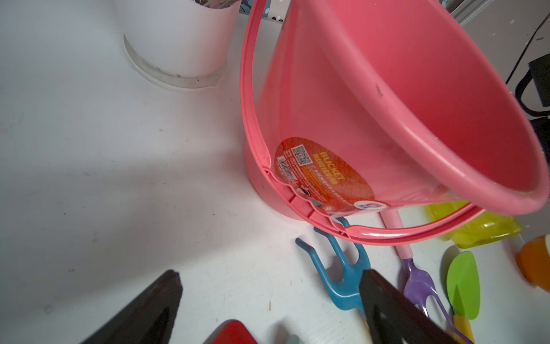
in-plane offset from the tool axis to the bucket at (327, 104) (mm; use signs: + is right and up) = [28, 71]
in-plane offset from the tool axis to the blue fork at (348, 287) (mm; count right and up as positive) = [85, -117]
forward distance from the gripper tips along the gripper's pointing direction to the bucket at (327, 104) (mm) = 39
